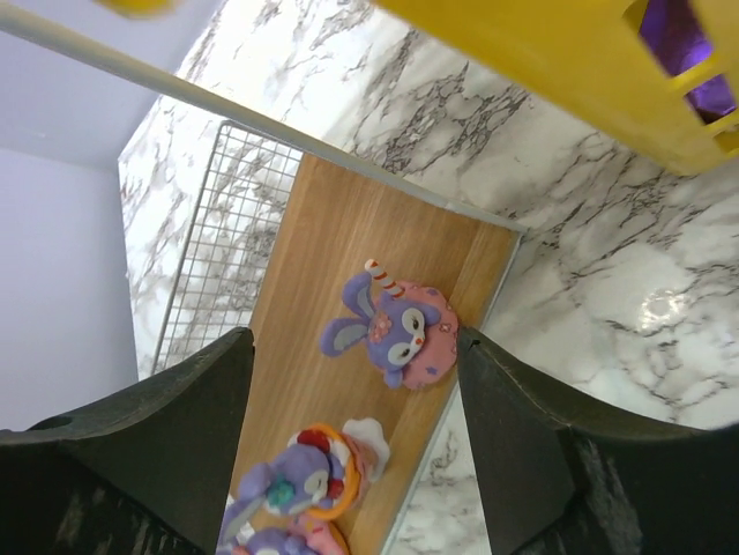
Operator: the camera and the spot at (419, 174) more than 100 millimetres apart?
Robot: Yes.
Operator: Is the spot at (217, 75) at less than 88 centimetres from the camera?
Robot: Yes.
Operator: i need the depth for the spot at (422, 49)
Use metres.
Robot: 0.298 metres.
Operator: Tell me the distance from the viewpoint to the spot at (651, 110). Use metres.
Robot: 0.111 metres.
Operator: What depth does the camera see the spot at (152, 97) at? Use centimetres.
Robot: 59.1 centimetres.
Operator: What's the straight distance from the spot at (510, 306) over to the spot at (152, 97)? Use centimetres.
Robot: 56.4 centimetres.
